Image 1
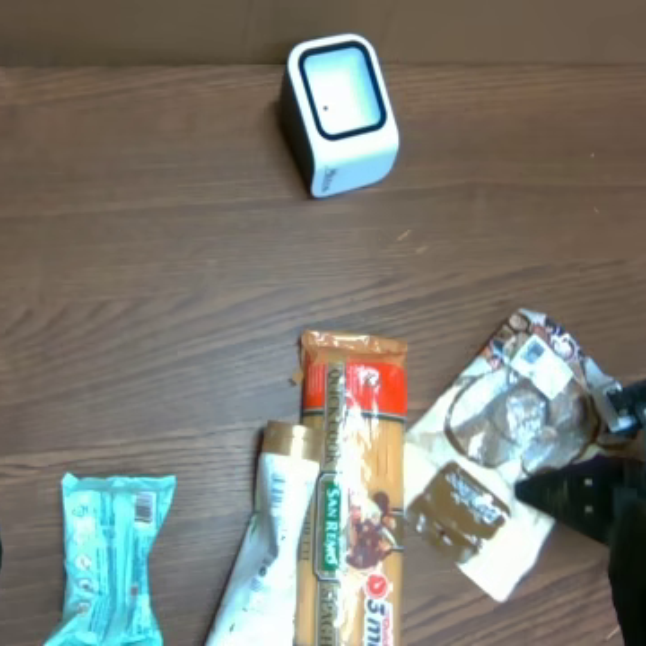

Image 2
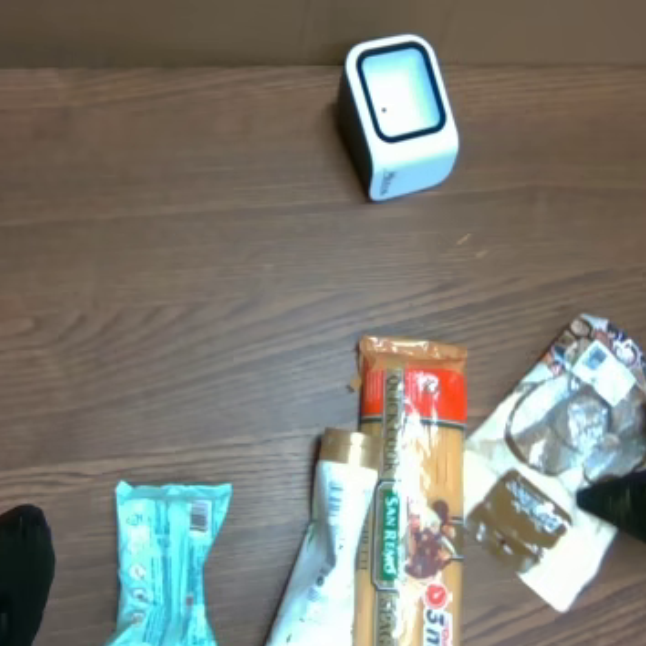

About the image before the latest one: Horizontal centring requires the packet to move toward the left.
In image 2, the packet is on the right.
